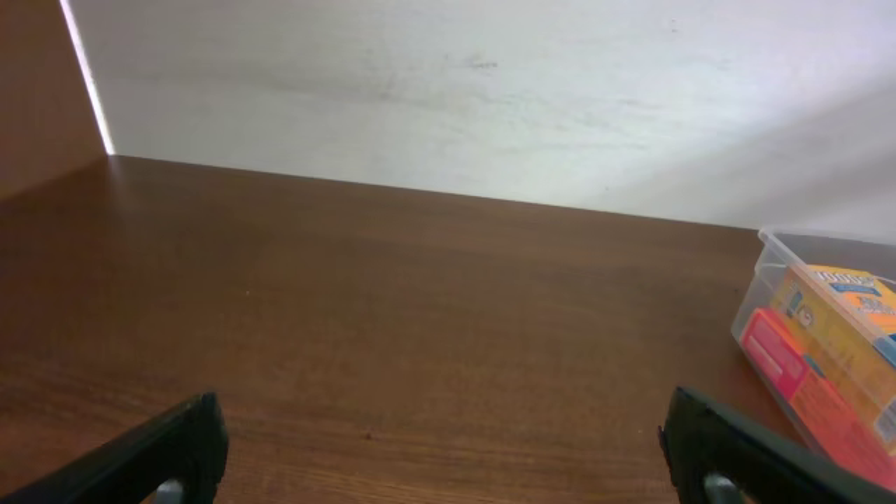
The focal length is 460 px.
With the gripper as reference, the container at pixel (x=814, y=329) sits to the right.
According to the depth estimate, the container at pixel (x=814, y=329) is 12.7 inches from the camera.
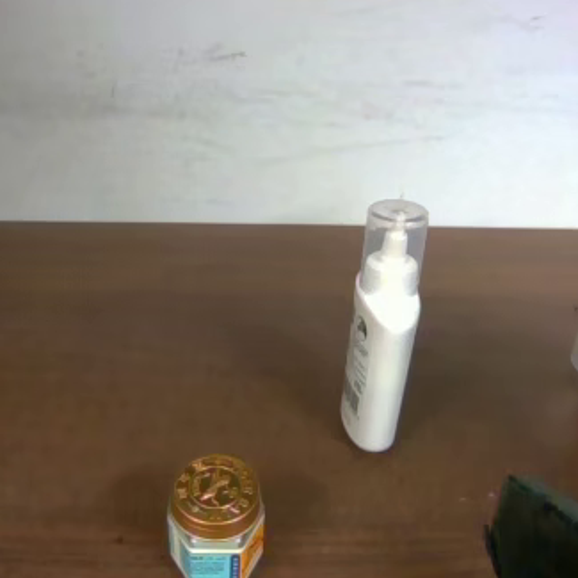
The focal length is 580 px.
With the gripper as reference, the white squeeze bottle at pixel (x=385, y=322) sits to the right.
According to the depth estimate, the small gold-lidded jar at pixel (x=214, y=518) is 9.7 inches from the camera.
